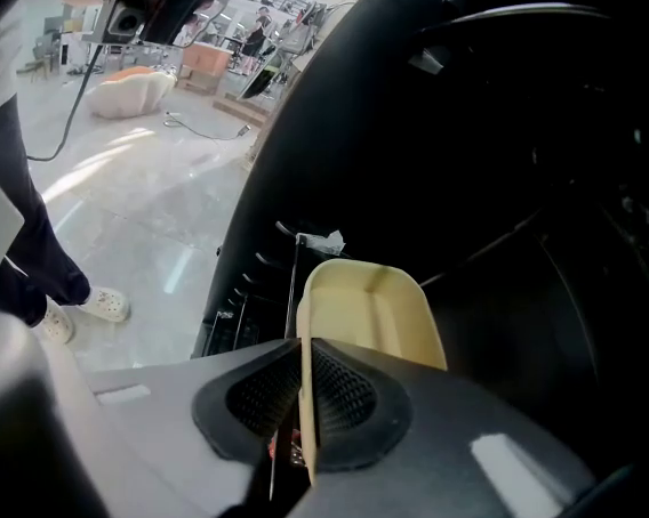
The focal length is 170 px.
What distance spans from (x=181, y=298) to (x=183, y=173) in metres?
0.796

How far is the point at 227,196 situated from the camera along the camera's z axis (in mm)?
933

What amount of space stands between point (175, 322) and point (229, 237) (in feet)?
1.973

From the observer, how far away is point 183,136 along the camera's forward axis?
0.930m

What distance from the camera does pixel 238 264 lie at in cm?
23.0

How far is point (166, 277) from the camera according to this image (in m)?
0.548

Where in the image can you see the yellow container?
(375,310)

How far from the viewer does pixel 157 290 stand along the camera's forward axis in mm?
505

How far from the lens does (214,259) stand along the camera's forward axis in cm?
71.8

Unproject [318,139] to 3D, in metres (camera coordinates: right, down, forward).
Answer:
(-0.004, -0.094, 0.120)

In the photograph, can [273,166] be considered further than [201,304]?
No

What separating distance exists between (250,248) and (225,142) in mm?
1578

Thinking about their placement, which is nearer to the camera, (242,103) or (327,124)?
(327,124)

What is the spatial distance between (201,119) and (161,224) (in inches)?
53.84

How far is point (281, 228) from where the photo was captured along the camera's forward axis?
181mm

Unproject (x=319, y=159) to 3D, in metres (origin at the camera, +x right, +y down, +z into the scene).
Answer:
(-0.003, -0.084, 0.133)

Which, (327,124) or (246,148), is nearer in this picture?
(327,124)

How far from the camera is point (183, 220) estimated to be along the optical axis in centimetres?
69.9
